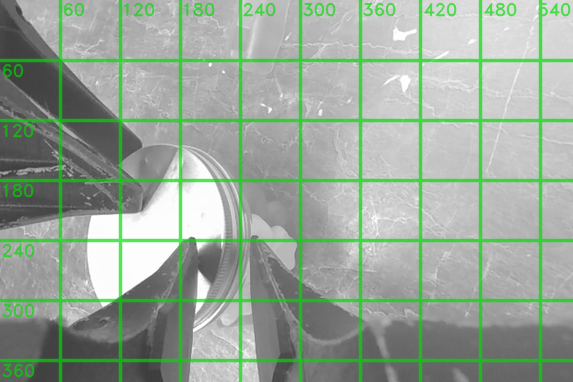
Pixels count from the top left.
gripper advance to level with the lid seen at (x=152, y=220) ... 2cm.
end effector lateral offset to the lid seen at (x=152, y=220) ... 3cm left.
